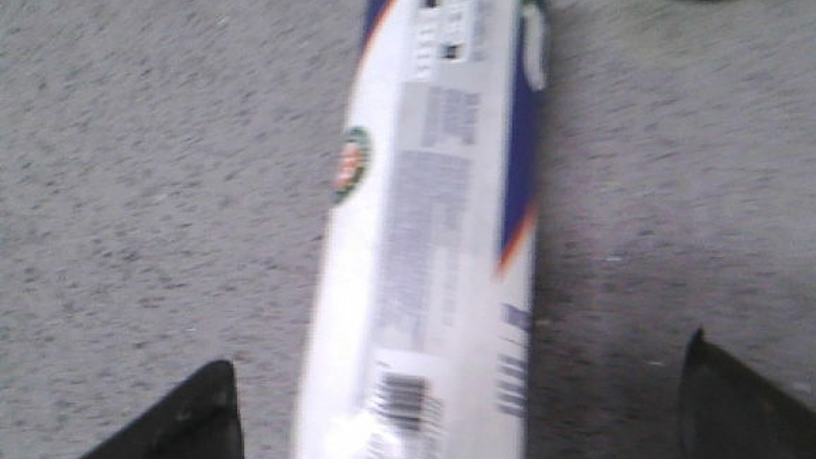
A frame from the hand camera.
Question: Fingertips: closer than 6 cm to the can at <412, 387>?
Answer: no

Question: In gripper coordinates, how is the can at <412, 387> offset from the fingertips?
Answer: left 1.4 cm, down 4.9 cm and forward 7.6 cm

